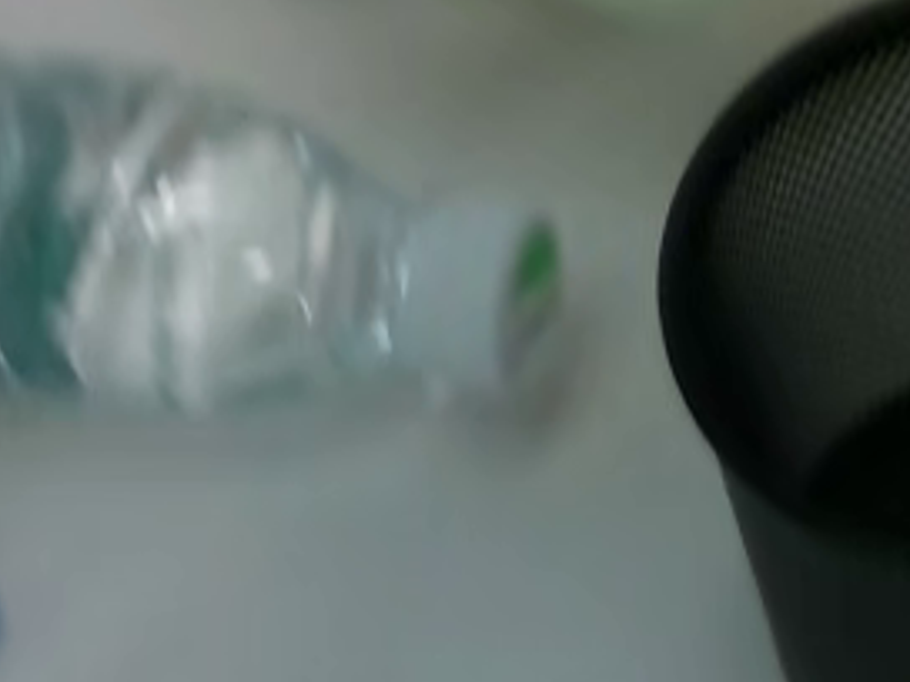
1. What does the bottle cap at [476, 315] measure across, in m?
~0.026 meters
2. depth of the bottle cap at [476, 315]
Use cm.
~32.0 centimeters
